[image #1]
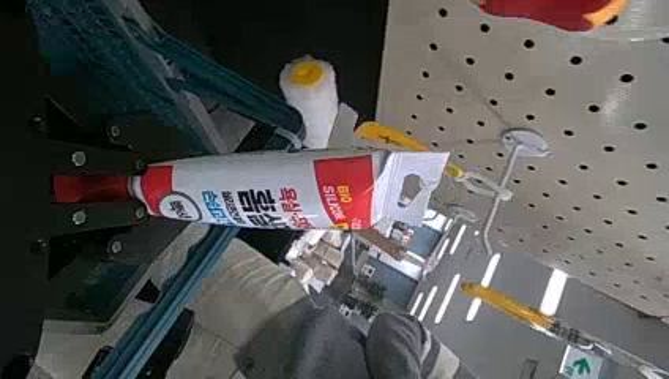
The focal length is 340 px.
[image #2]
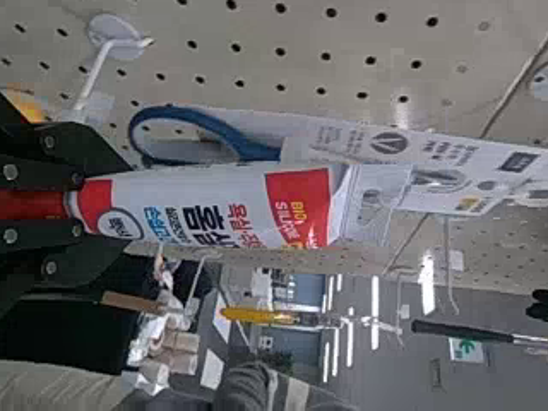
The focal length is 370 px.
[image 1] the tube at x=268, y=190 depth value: 9.5 cm
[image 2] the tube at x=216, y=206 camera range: 9.4 cm
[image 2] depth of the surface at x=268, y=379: 83.9 cm
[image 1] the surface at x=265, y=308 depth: 68.6 cm
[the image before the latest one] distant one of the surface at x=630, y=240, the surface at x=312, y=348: the surface at x=312, y=348
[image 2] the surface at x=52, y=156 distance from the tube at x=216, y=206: 5.2 cm
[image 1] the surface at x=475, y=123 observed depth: 29.6 cm
